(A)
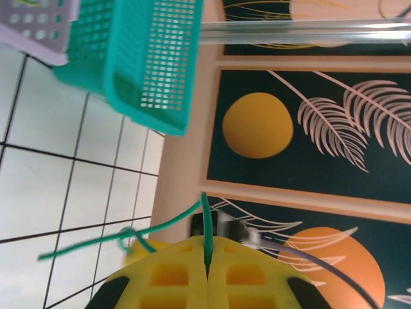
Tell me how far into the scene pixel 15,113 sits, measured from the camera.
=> 26.5 centimetres
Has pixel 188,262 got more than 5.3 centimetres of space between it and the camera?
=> yes
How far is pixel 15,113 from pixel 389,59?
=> 75.8 centimetres
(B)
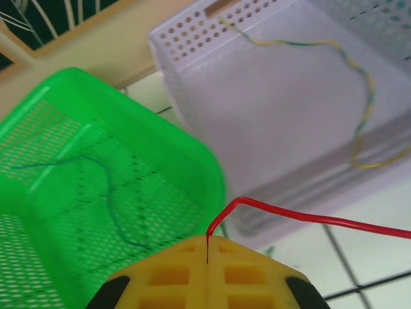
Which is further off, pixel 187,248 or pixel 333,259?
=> pixel 333,259
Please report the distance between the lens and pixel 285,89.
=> 33.5 centimetres
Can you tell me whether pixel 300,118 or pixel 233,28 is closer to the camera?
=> pixel 300,118
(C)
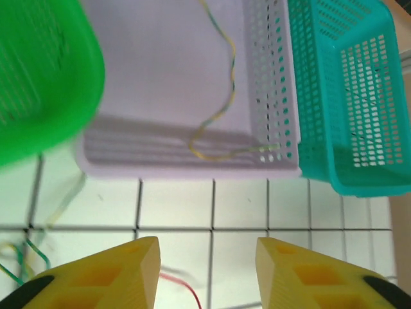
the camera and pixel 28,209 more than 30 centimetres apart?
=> no
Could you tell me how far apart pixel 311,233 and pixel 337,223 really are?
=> 7.9 centimetres
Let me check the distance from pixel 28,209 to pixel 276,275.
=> 24.3 centimetres
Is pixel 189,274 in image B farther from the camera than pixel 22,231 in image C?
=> no
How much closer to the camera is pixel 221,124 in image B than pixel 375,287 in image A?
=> 19.6 centimetres
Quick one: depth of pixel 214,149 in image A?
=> 68.0 centimetres
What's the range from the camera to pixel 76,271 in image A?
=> 38.2 centimetres
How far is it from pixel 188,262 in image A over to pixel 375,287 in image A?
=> 65.4 centimetres
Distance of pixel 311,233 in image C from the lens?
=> 43.2 centimetres
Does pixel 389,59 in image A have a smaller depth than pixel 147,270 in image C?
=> no
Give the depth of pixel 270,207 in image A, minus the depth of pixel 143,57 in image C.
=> 31.3 centimetres
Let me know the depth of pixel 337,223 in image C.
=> 47.4 centimetres
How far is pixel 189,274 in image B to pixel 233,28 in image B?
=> 40.9 centimetres
